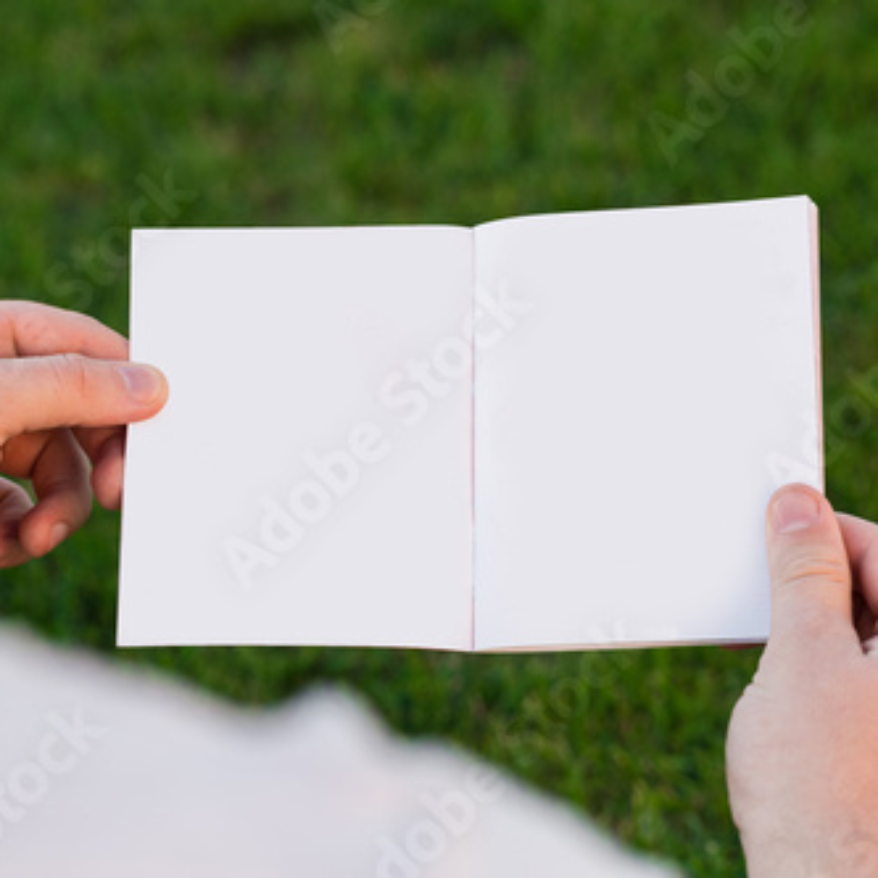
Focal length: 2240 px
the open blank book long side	21.3 cm
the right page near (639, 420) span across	10.7 cm
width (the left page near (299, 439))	10.3 cm
